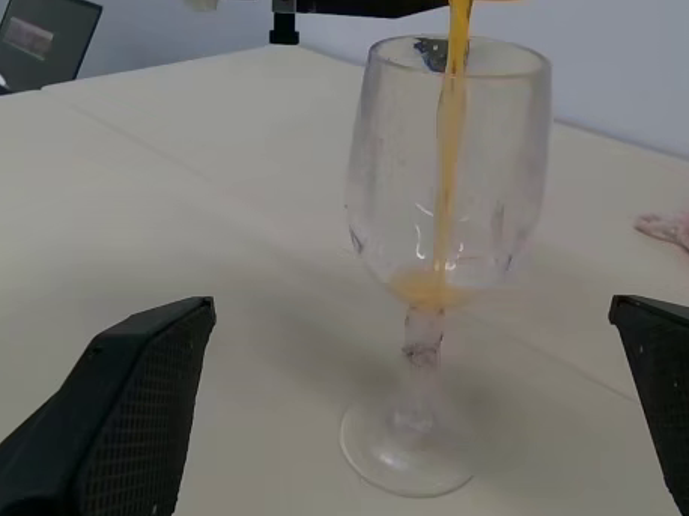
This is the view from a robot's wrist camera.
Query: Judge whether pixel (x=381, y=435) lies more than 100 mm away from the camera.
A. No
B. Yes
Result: B. Yes
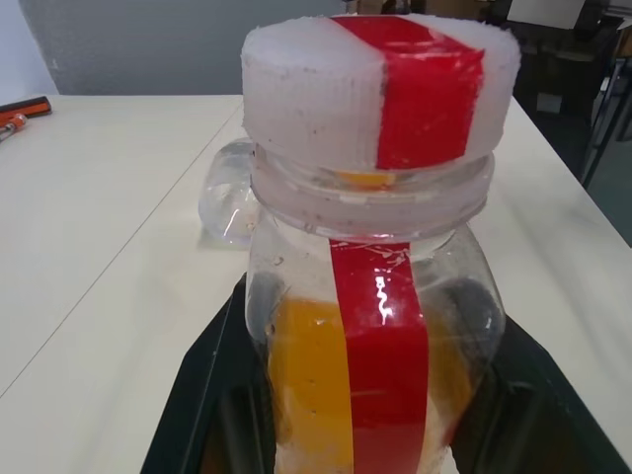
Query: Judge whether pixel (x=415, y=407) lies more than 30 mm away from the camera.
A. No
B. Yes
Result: B. Yes
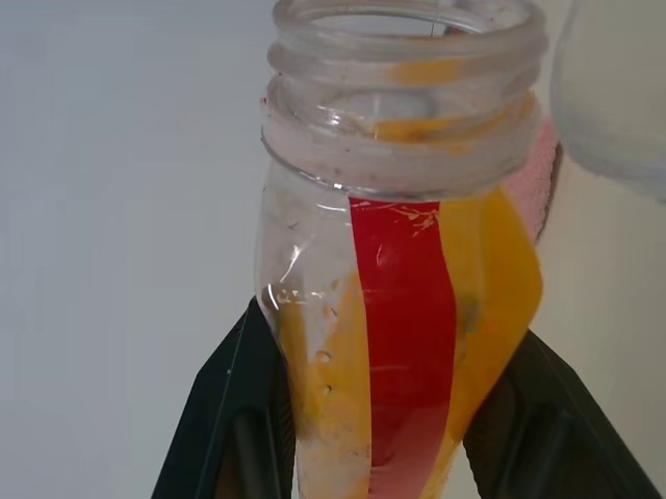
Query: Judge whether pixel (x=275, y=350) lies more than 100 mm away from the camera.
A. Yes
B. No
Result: B. No
